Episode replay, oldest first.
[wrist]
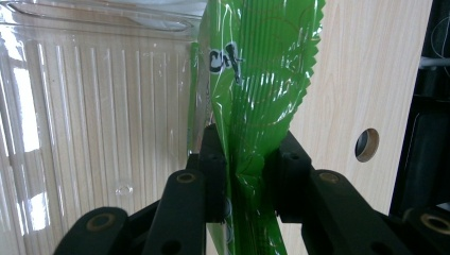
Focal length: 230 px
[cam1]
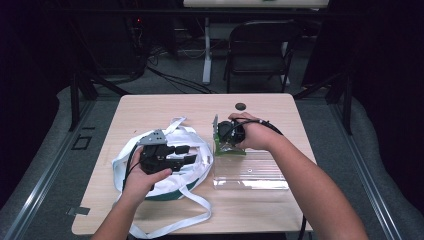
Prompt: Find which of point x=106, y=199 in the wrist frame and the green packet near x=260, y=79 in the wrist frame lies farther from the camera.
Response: Point x=106, y=199 in the wrist frame.

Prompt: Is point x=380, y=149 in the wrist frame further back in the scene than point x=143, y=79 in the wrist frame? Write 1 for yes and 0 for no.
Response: 1

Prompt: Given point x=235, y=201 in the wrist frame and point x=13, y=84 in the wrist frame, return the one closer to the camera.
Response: Point x=235, y=201 in the wrist frame is the nearer one.

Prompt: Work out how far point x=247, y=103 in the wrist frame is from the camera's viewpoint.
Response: Roughly 0.078 m from the viewpoint.

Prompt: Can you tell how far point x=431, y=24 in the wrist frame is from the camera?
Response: Around 1.255 m.

